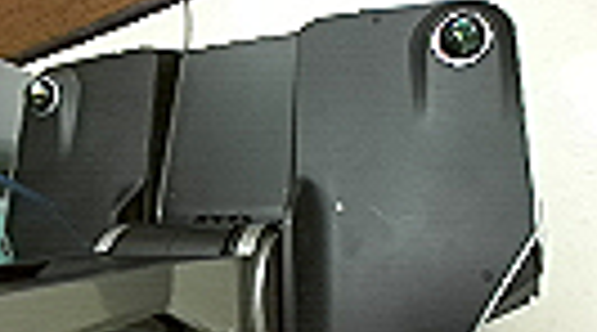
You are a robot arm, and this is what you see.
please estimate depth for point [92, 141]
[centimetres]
Estimated at 53.8 centimetres.
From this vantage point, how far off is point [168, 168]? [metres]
I'd estimate 0.523 metres.
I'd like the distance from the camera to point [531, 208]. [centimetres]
The depth is 37.5 centimetres.
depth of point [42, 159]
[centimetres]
That's 55.6 centimetres.
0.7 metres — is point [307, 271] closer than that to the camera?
Yes
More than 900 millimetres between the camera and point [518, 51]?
No
